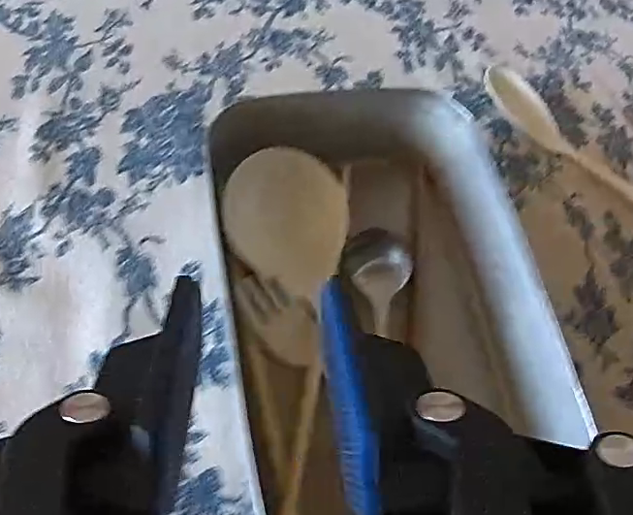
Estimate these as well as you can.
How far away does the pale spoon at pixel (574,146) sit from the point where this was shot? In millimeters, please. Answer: 339
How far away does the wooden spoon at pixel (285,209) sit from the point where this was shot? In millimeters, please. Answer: 261
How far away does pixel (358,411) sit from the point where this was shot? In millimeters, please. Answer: 91
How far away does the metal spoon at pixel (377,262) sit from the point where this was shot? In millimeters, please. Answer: 274
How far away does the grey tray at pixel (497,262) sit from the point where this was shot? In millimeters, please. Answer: 257
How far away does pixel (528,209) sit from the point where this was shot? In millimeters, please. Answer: 311
